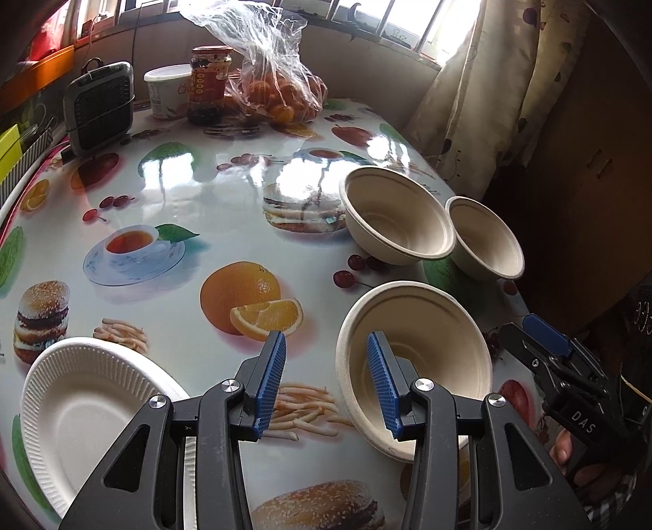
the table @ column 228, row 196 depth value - 24.5 cm
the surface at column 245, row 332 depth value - 17.4 cm
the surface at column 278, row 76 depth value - 32.6 cm
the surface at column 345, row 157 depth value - 35.6 cm
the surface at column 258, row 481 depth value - 11.7 cm
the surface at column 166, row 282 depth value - 17.4 cm
